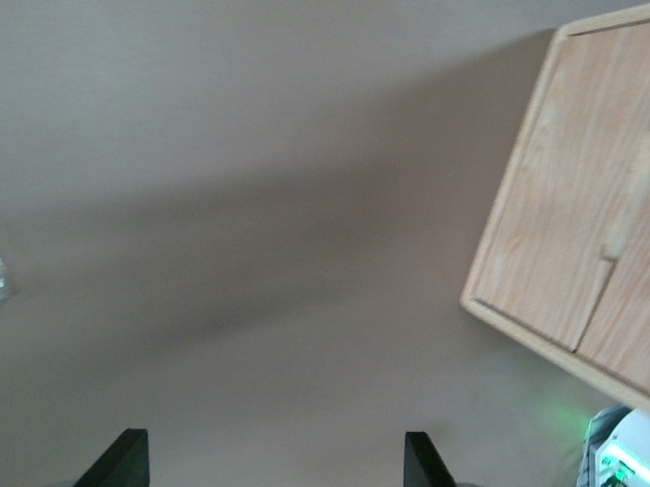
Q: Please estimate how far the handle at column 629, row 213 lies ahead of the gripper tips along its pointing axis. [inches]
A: About 9.2 inches.
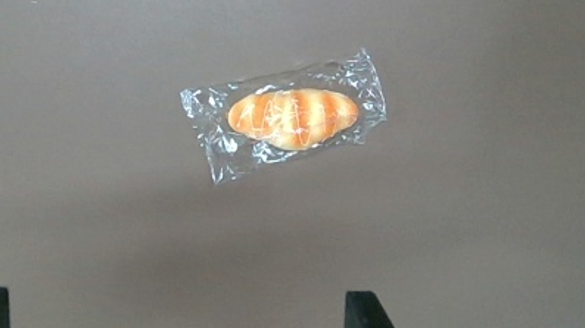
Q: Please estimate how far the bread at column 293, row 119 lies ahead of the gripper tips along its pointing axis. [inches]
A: About 16.8 inches.
